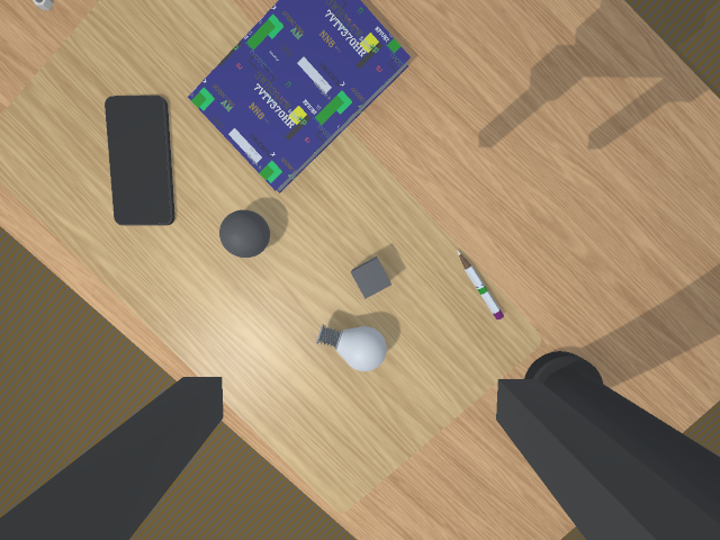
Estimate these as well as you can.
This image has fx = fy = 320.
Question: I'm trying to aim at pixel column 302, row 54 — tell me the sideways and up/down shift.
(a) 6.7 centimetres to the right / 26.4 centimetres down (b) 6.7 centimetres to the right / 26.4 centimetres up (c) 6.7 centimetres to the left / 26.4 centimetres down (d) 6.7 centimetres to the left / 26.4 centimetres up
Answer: (d)

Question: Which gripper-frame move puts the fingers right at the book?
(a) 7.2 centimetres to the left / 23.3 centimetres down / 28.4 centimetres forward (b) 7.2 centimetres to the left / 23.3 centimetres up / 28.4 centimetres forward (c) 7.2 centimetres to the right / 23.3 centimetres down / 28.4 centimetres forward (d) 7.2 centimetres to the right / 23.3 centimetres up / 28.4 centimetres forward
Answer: (b)

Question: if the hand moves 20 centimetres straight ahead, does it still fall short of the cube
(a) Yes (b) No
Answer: (a)

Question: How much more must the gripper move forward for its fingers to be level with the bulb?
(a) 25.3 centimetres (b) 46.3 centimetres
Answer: (a)

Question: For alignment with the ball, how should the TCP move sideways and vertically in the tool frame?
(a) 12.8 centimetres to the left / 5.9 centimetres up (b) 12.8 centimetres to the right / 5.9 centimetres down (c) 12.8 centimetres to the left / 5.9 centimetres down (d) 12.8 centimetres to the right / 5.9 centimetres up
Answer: (a)

